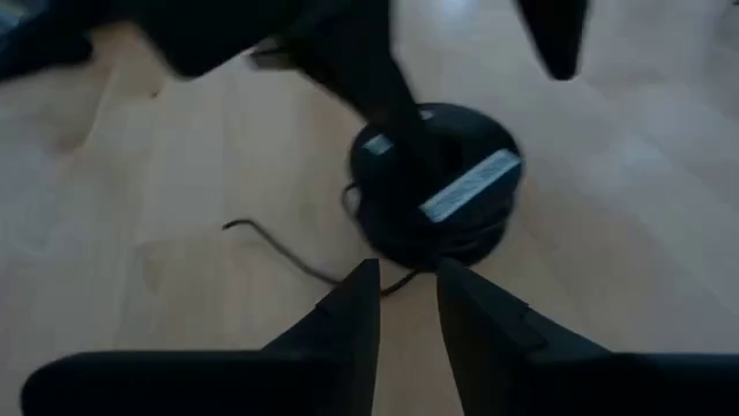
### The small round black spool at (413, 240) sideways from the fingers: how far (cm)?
right: 0.4 centimetres

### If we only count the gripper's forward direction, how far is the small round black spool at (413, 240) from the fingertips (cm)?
2.9 centimetres

